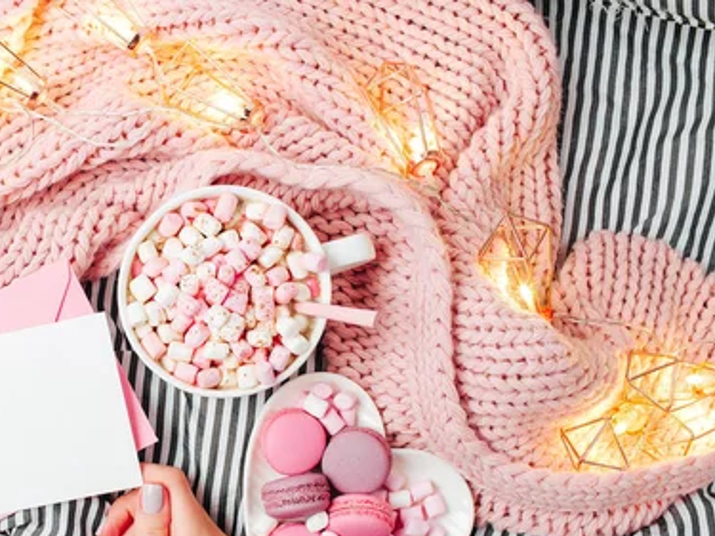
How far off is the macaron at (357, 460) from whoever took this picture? 868 millimetres.
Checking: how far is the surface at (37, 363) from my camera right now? 884 millimetres.
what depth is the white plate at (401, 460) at 890 millimetres.
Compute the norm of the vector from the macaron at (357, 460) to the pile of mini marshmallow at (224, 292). 123 millimetres.
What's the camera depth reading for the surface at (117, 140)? 876 millimetres.
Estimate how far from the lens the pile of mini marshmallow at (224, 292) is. 848 millimetres.
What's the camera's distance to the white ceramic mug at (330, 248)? 854 millimetres.
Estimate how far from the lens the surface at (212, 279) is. 849 millimetres.
